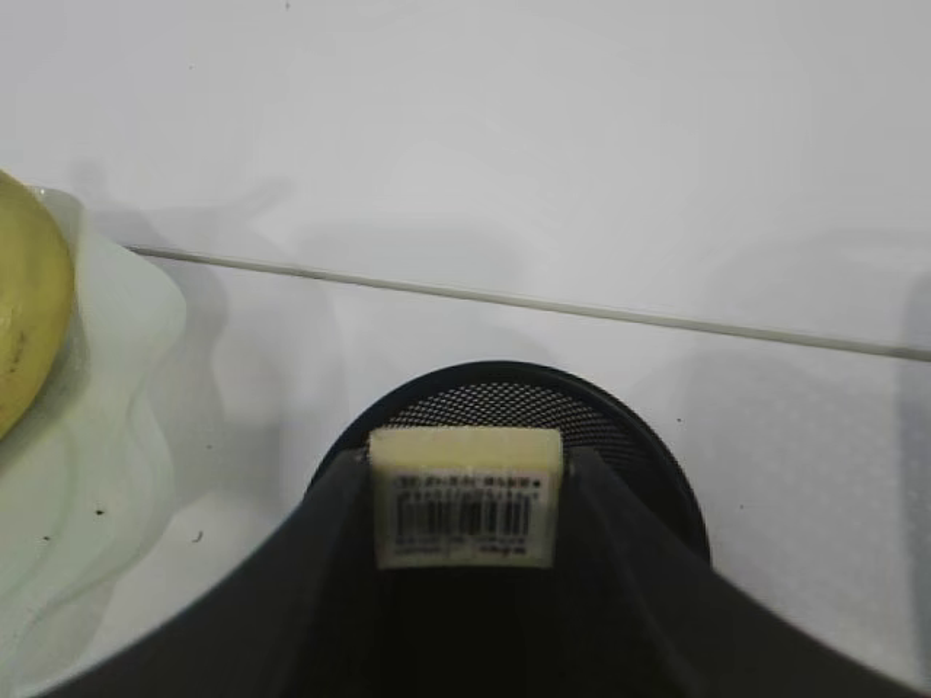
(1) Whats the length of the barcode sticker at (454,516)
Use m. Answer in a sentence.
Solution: In the real world, the longest dimension of the barcode sticker at (454,516) is about 0.028 m.
